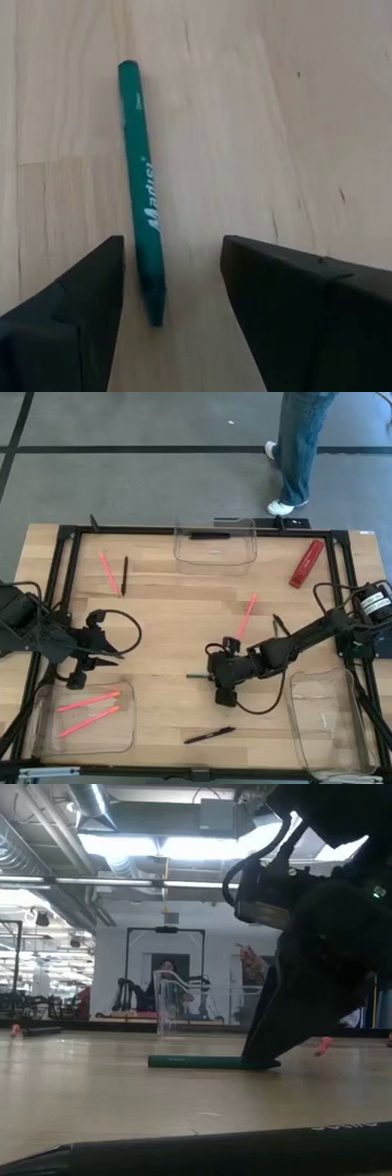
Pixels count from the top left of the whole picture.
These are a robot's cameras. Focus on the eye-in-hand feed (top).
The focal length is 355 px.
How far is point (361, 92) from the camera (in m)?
0.119
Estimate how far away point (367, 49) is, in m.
0.123
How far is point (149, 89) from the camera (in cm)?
12.4
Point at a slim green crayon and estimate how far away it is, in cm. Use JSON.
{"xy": [142, 185], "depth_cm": 11.1}
